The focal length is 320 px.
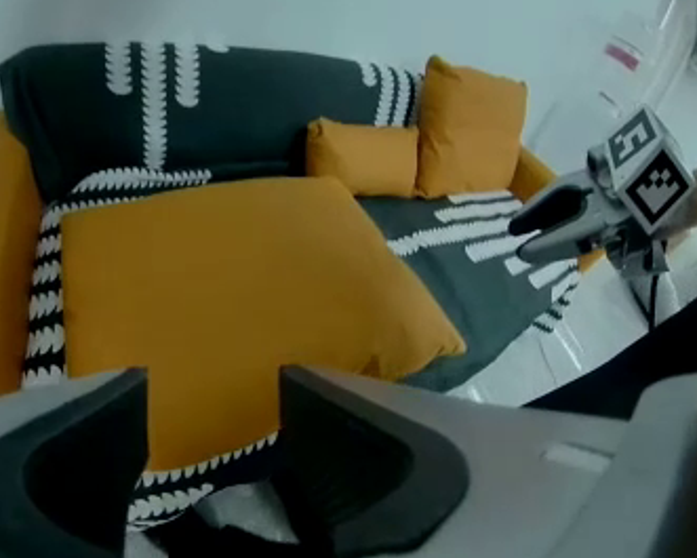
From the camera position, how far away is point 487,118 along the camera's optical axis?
90.6 cm

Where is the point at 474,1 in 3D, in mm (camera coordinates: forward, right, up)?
(773, 450, 763)

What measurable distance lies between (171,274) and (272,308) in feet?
0.44

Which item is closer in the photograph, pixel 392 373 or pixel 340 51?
pixel 392 373

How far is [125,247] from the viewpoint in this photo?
341 millimetres

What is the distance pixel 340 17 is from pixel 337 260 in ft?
1.89

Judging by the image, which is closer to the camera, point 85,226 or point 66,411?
point 66,411

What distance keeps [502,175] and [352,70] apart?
2.231ft

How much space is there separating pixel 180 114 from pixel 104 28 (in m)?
0.22

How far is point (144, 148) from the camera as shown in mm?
480

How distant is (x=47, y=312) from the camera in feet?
1.04

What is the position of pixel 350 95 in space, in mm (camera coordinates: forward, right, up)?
(720, 31, 437)

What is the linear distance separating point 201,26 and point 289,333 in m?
0.58

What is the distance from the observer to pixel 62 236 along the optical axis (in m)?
0.33

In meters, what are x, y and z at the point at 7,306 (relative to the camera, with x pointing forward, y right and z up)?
(0.233, -0.381, -0.056)

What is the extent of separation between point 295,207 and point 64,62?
1.584 ft

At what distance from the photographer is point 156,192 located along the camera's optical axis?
518 millimetres

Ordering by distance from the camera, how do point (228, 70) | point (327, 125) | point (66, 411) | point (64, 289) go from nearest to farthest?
1. point (66, 411)
2. point (64, 289)
3. point (228, 70)
4. point (327, 125)

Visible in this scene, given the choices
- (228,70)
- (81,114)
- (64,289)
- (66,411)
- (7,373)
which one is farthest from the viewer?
(228,70)

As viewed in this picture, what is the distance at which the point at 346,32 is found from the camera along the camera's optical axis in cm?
64.6

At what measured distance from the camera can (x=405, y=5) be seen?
0.67m

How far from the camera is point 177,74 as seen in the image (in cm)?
44.5
